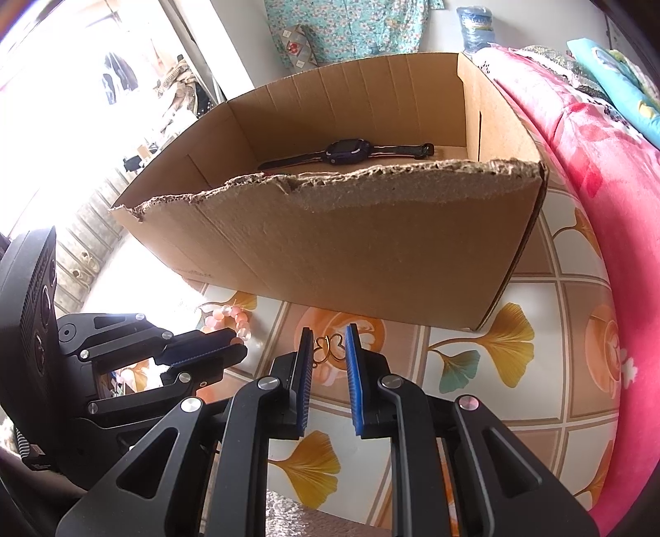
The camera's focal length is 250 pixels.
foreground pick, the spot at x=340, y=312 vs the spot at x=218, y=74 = the spot at x=340, y=312
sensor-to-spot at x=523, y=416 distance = 0.09 m
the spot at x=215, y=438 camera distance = 0.06 m
